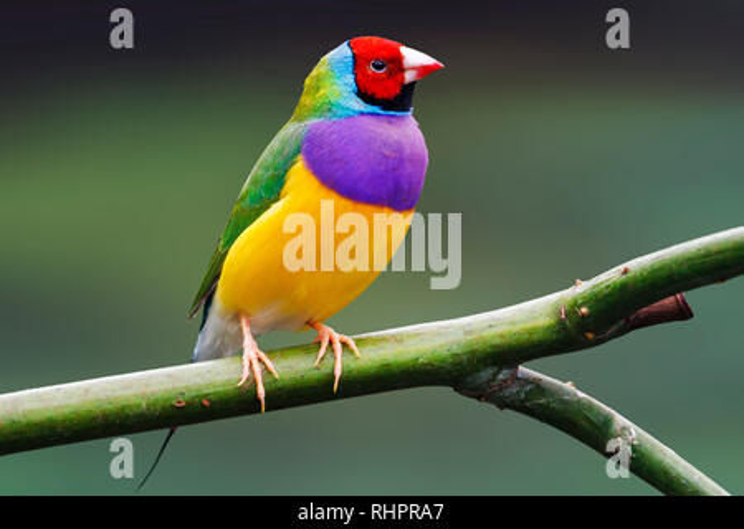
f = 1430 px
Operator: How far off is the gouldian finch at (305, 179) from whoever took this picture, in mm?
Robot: 365 mm.
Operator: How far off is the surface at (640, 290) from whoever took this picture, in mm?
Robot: 286 mm.
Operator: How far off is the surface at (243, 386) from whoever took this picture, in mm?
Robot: 318 mm.
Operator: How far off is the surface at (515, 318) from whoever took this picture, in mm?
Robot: 311 mm.
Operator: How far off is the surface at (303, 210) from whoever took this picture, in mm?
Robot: 360 mm.
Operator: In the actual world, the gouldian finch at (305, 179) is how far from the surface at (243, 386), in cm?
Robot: Roughly 6.8 cm.
